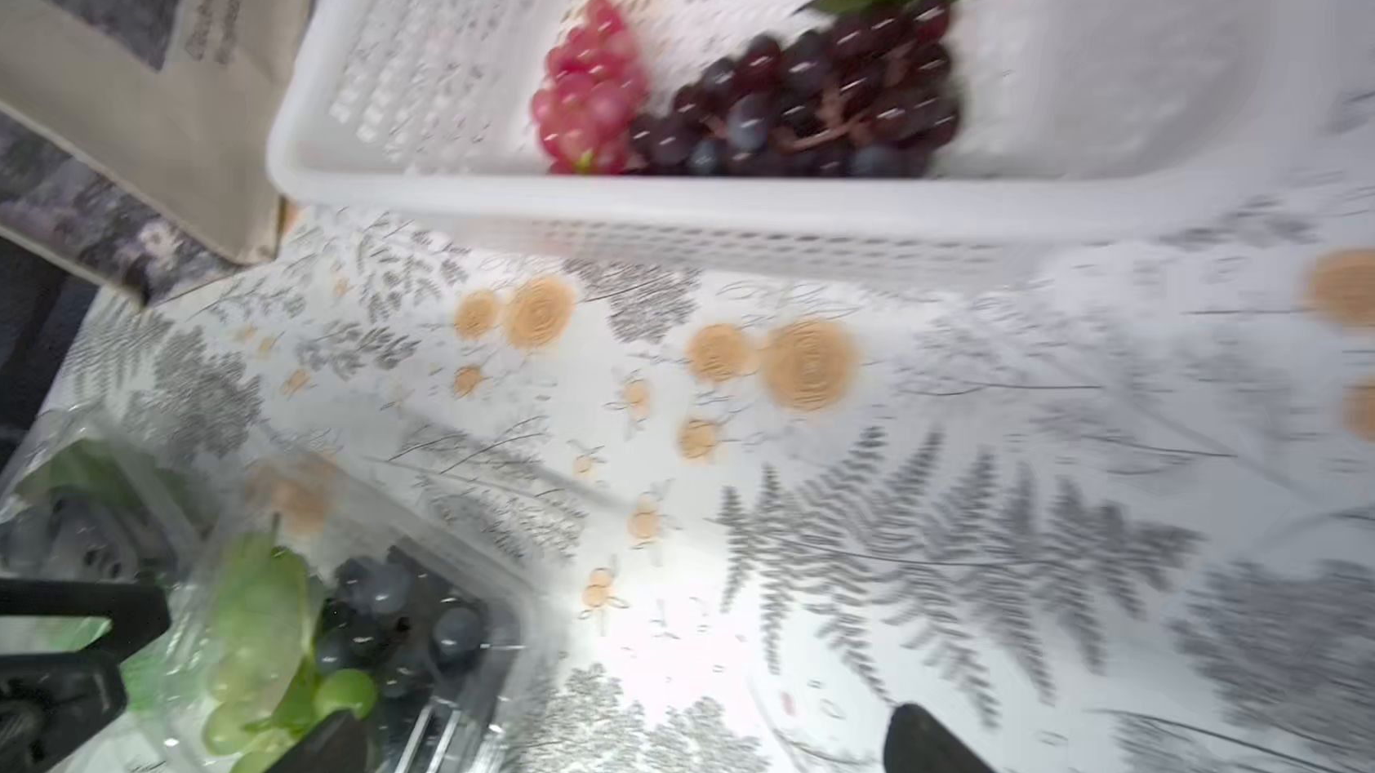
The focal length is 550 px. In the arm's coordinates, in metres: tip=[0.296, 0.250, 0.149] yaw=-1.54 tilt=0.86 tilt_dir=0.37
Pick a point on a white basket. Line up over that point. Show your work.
White basket: pixel (1146, 48)
Spot straight below the gripper: (749, 678)
Error right in the image ≈ 0.148 m
Error up in the image ≈ 0.182 m
Image right, in the arm's axes = (cos(yaw), sin(yaw)) = (cos(-1.54), sin(-1.54)) = (0.031, -1.000)
Image up, in the arm's axes = (-sin(yaw), cos(yaw)) = (1.000, 0.031)
Move = error right × image right + error up × image up = 0.148 × (0.031, -1.000) + 0.182 × (1.000, 0.031) = (0.187, -0.142) m
New position = tip + move = (0.296, 0.250) + (0.187, -0.142) = (0.483, 0.108) m
Length of the move = √(0.187² + (-0.142)²) = 0.235 m
Lined up already (within 0.02 m)? 0.235 ≥ 0.02, so no
